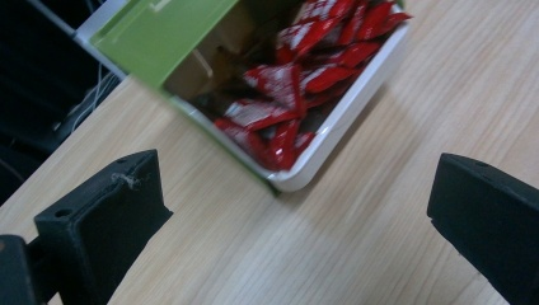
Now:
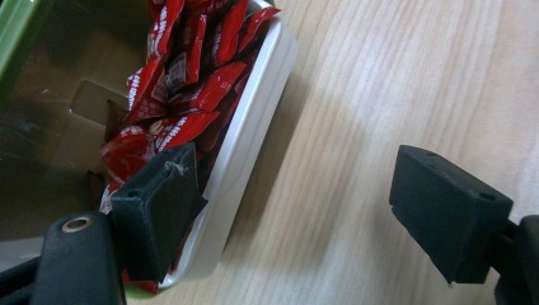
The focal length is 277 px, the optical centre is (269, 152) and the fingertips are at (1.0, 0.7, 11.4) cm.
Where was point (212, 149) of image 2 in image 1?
[340, 95]
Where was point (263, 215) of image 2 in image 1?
[328, 170]
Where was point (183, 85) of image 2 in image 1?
[328, 45]
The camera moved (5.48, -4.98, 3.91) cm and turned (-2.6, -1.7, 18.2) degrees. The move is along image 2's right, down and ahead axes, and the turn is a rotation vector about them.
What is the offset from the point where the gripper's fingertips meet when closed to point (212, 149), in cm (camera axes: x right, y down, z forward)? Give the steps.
Same point in image 1: (340, 95)
Lens distortion: small
With the camera's turn undone = (340, 95) rotated by (2.6, 1.7, -18.2) degrees = (326, 60)
Shift in x = 326 − 212 = 114 px
Pixels from centre = 326 − 269 = 57 px
Depth = (focal length × move right − pixels from centre × move ahead) / shift = (277 × 5.48 − 57 × 3.91) / 114 = (1517.96 − 222.87) / 114 = 1295.09 / 114 = 11.4 cm
Right of the camera = (x − centre x) × depth / focal length = (212 − 269) × 11.4 / 277 = -2.3 cm
Down from the camera = (y − centre y) × depth / focal length = (149 − 152) × 11.4 / 277 = -0.1 cm
From the fingertips = (right, down, depth) − fingertips = (-2.3, -0.1, 11.4) − (1.0, 0.7, 11.4) = (-3.3, -0.8, 0.0) cm
Between the fingers? maybe
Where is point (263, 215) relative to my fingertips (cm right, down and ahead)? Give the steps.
Same point in image 1: (328, 170)
Lens distortion: small
With the camera's turn undone = (328, 170) rotated by (2.6, 1.7, -18.2) degrees = (337, 137)
Shift in y = 137 − 215 = -78 px
Pixels from centre = 137 − 152 = -15 px
Depth = (focal length × move down − pixels from centre × move ahead) / shift = (277 × (-4.98) − (-15) × 3.91) / (-78) = (-1379.46 − (-58.65)) / (-78) = -1320.81 / (-78) = 16.9 cm
Right of the camera = (x − centre x) × depth / focal length = (263 − 269) × 16.9 / 277 = -0.4 cm
Down from the camera = (y − centre y) × depth / focal length = (215 − 152) × 16.9 / 277 = 3.8 cm
From the fingertips = (right, down, depth) − fingertips = (-0.4, 3.8, 16.9) − (1.0, 0.7, 11.4) = (-1.4, 3.1, 5.5) cm
Between the fingers? no
